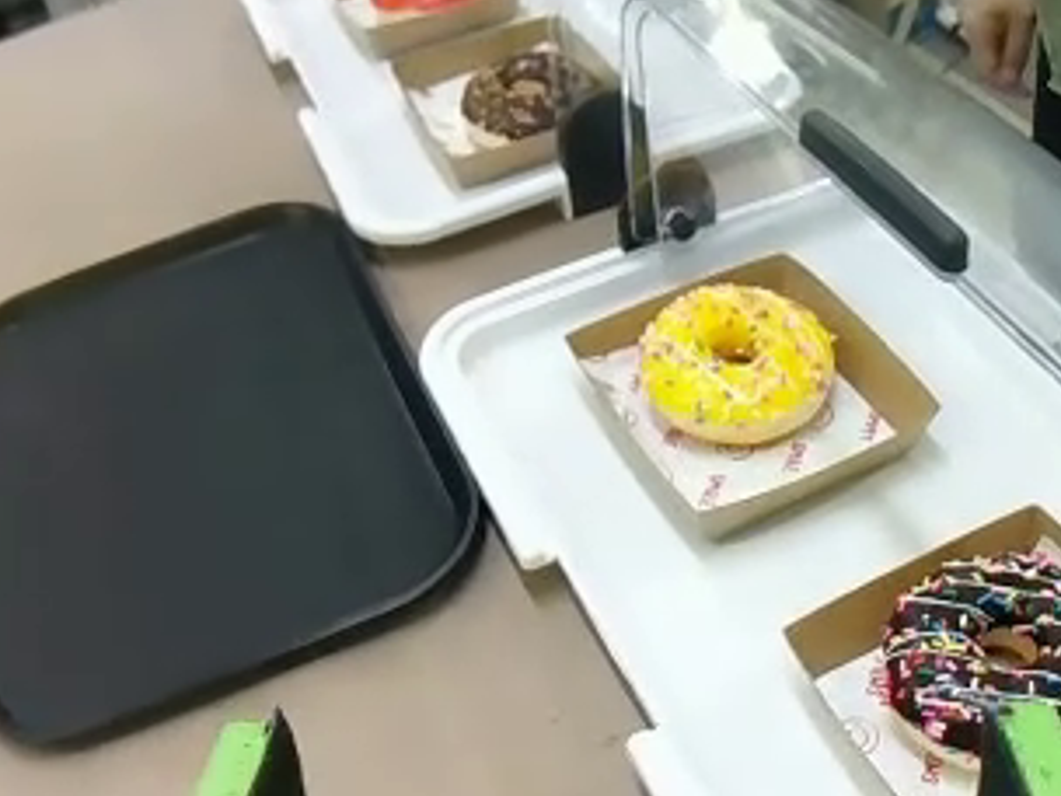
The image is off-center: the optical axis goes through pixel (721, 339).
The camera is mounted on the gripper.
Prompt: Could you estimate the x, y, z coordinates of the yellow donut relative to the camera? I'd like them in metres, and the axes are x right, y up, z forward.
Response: [0.008, -0.012, 0.615]

